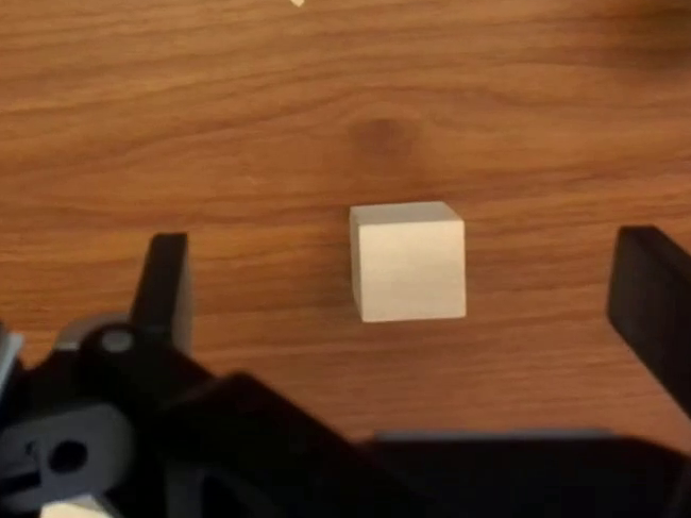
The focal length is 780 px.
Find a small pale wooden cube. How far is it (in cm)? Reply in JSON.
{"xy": [406, 236], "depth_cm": 23.6}
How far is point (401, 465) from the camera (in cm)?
8.6
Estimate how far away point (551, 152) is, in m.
0.26
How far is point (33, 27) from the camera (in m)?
0.26
